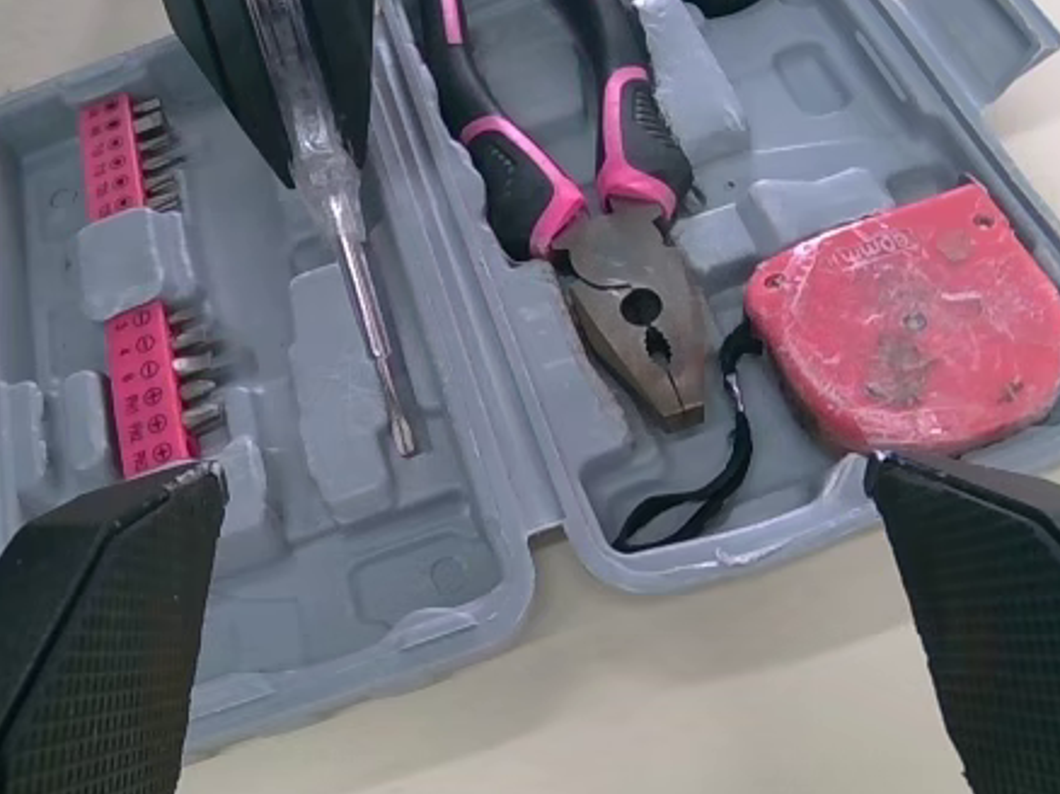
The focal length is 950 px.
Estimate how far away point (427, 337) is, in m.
0.215
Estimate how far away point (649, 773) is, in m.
0.195
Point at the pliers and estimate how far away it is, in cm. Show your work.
Position in the image: (637, 306)
Opposite edges: (493, 229), (685, 157)
Apparent size = √((685 - 493)² + (229 - 157)²) = 205 px
Real size ≈ 4.9 cm
Depth = focal length · real size / apparent size = 950 · 4.9 / 205 = 22.7 cm
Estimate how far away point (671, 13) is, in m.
0.248
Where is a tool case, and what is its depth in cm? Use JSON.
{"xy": [373, 570], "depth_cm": 21.0}
